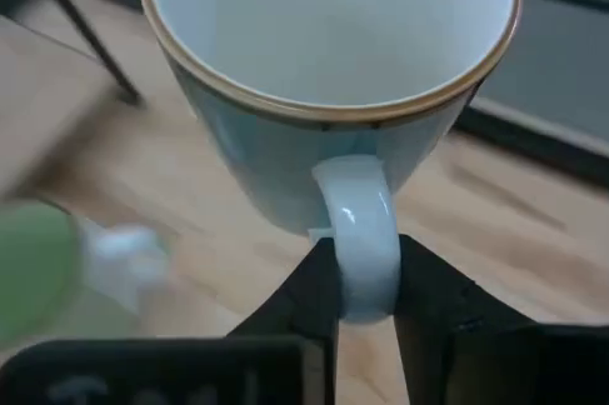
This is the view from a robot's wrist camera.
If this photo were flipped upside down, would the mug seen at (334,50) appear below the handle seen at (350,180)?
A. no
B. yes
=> B
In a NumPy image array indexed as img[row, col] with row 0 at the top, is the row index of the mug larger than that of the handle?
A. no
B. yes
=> A
